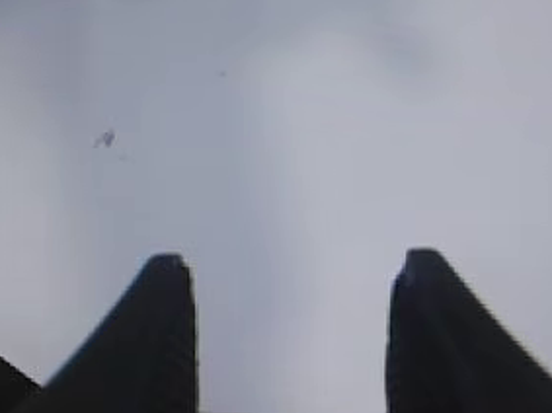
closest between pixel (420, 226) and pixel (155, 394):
pixel (155, 394)
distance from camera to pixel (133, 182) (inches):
13.8
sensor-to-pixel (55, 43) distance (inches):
13.6
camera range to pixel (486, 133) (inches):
13.4
